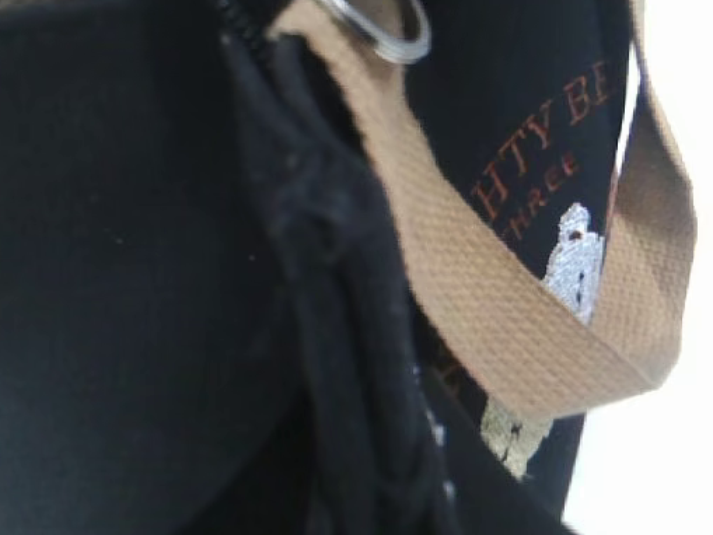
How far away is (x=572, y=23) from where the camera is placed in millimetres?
146

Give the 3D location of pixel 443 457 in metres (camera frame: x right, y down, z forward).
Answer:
(0.011, 0.023, 0.087)

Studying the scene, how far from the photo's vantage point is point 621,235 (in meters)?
0.194

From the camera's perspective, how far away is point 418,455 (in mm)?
87

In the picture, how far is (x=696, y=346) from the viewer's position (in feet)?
0.757

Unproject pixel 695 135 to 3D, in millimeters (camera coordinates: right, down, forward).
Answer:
(137, -54, 276)

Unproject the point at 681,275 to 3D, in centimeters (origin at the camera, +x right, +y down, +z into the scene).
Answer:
(9.1, 0.2, 19.3)

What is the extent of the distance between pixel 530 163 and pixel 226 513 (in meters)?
0.111

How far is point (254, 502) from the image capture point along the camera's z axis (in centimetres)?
7.8

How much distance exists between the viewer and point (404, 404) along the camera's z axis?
0.090m

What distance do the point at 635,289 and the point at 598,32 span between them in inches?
2.92

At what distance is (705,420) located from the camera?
0.219 metres

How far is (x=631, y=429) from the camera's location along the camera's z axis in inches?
8.56

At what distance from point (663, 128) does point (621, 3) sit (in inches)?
1.76

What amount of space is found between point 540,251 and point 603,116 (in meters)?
0.037

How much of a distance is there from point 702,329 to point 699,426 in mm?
34

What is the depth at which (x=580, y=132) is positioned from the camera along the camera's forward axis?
0.542 ft
